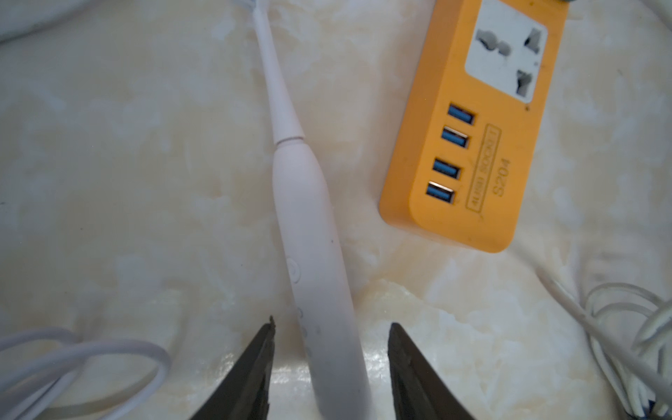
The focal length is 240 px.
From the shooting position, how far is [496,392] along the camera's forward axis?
0.424ft

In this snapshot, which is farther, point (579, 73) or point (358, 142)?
point (579, 73)

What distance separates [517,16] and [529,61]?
0.02m

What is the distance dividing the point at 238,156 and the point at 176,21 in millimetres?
62

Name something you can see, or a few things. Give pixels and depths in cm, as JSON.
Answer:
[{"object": "orange plastic power strip", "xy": [472, 145], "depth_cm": 9.1}]

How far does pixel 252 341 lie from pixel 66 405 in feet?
0.29

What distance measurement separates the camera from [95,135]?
0.325ft

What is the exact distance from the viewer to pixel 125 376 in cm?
10.0

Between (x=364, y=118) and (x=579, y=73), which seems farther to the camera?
(x=579, y=73)

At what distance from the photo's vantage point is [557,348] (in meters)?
0.14

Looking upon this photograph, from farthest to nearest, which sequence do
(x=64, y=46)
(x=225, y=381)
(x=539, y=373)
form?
(x=539, y=373) → (x=64, y=46) → (x=225, y=381)

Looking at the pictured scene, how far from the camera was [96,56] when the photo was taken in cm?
9.9

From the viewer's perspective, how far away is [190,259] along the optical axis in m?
0.10

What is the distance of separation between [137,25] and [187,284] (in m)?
0.11

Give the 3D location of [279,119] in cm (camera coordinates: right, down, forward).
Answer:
(-2.0, -3.0, 8.8)

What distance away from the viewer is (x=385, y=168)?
120 mm

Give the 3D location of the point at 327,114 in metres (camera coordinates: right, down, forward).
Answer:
(-0.003, -0.041, 0.115)

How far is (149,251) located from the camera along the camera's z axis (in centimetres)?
10.2
